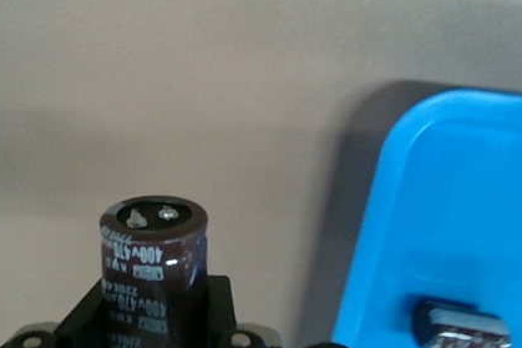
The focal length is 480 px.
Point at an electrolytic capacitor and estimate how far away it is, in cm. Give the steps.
Location: (150, 299)
Opposite edges: (109, 312), (206, 312)
Apparent size = 206 - 109 = 97 px
Real size ≈ 2.7 cm
Distance = focal length * real size / apparent size = 480 * 2.7 / 97 = 13.4 cm
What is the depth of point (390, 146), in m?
0.24
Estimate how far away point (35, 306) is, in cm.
30.1
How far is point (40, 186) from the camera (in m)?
0.28
